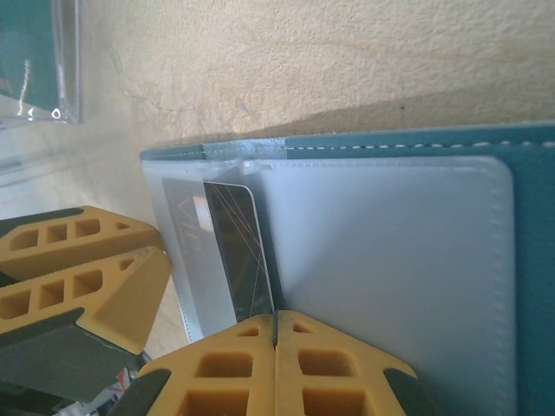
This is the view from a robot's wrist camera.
### Are the camera and the spot at [349, 289] more than 0.037 meters apart? Write 1 for yes and 0 for no.
1

### Which is nearer in depth, the spot at [177, 233] or the spot at [365, 131]? Answer in a sentence.
Out of the spot at [177, 233] and the spot at [365, 131], closest to the camera is the spot at [365, 131].

### Check if the spot at [71, 150] is closer to camera than the spot at [326, 182]. Write 1 for yes and 0 for no.
0

### Measure the spot at [361, 375] to the spot at [365, 131], straight line. Answer in a sentence.
The distance from the spot at [361, 375] to the spot at [365, 131] is 0.046 meters.

### Which sits further from the lens, the spot at [361, 375] or the spot at [163, 180]? Answer in a sentence.
Of the pair the spot at [163, 180] and the spot at [361, 375], the one farther out is the spot at [163, 180].

